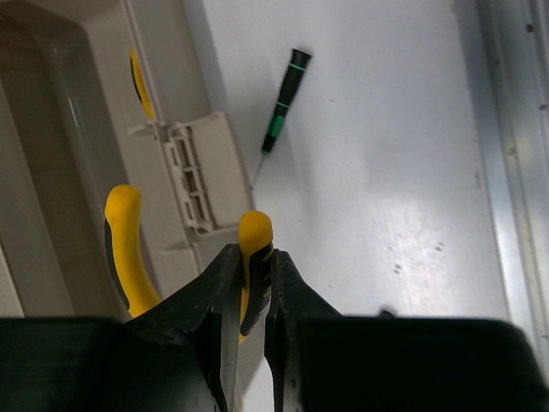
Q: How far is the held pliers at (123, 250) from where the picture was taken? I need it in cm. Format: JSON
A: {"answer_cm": 14.7}
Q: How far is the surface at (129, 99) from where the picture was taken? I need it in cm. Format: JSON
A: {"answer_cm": 42.2}
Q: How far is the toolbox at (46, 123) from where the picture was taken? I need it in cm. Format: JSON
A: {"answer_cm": 41.8}
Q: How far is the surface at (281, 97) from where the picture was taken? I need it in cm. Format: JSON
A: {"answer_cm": 35.2}
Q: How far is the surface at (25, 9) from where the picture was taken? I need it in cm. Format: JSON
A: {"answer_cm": 37.2}
